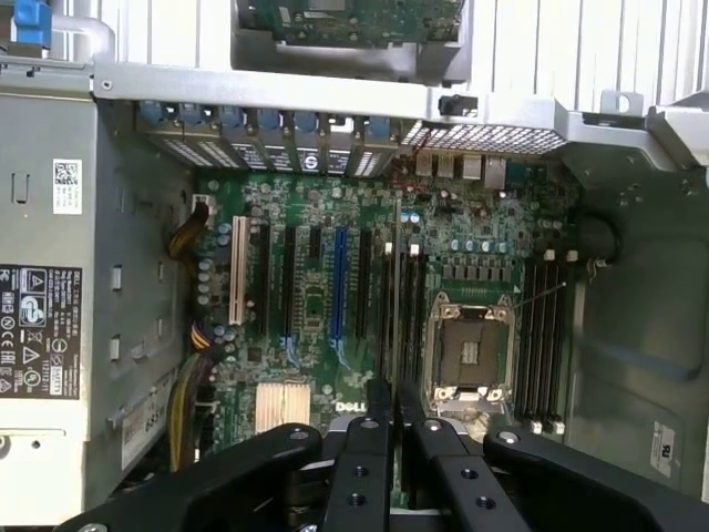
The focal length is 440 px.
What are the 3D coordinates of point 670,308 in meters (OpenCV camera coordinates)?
(0.208, 0.025, 0.283)

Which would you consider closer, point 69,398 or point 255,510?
point 255,510

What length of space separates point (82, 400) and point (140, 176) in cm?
12.8

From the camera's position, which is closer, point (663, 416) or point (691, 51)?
point (663, 416)

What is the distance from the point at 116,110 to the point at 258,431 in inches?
10.32

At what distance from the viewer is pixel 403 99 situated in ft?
0.70

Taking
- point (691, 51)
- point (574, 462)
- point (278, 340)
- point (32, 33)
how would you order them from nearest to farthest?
point (574, 462), point (32, 33), point (278, 340), point (691, 51)

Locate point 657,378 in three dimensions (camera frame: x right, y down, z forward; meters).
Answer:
(0.205, 0.073, 0.292)

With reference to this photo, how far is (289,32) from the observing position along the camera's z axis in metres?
0.34

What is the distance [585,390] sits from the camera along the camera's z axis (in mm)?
368

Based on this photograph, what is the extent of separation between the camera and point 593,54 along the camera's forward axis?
1.300ft

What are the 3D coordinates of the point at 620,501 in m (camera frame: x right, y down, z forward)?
(0.049, 0.043, 0.080)

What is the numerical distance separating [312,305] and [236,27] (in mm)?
225

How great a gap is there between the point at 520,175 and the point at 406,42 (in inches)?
5.71

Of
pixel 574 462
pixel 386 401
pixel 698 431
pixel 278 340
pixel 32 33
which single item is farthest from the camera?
pixel 278 340

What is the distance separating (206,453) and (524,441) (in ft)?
1.06

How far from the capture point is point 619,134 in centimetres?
23.8

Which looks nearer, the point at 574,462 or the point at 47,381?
the point at 574,462

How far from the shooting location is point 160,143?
0.27 metres

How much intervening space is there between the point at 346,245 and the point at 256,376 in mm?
133

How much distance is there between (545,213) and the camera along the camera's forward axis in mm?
376

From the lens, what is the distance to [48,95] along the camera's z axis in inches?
7.98

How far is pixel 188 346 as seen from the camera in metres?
0.35
